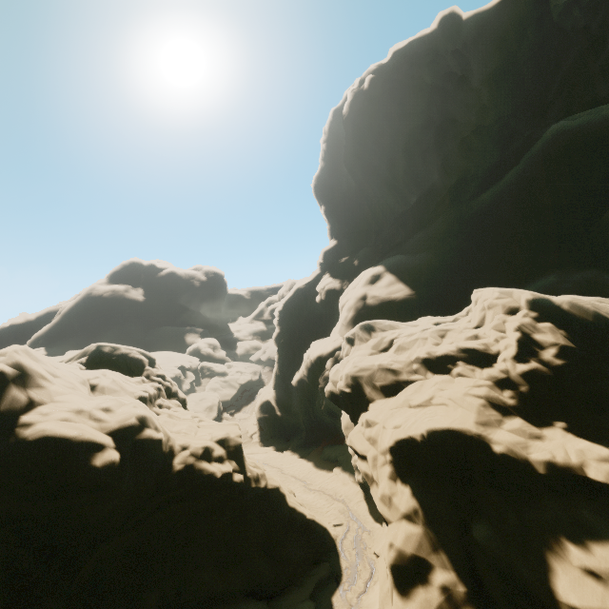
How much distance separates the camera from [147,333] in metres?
77.9

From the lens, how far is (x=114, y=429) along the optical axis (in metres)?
9.50

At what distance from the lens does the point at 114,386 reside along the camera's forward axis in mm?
12859

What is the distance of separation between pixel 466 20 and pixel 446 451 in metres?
44.7

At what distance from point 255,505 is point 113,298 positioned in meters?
78.0

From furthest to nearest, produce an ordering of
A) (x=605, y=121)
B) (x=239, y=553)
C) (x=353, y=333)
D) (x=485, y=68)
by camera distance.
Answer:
(x=485, y=68) > (x=605, y=121) > (x=353, y=333) > (x=239, y=553)

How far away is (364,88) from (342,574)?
4300 cm

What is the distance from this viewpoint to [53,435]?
26.4 feet

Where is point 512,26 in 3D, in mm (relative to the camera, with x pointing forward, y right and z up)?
(32094, 21914, 29336)

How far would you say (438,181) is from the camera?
116ft

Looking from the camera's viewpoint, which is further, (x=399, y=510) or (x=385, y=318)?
(x=385, y=318)

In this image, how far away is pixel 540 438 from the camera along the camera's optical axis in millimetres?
9766

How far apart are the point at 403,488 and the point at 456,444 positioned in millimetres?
2291

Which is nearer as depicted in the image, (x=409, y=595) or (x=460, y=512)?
(x=409, y=595)

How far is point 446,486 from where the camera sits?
401 inches

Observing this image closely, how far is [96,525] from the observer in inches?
366

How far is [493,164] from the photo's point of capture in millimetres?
31812

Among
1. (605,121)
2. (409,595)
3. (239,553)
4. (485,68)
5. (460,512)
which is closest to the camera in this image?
(409,595)

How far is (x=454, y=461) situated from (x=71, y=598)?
1298 cm

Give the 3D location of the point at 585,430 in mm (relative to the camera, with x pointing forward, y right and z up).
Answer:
(9445, 8722, -3911)

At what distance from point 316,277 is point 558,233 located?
26526 mm

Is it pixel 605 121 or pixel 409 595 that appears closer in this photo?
pixel 409 595

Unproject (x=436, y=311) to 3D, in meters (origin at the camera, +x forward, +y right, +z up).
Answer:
(24.33, 10.53, -0.57)
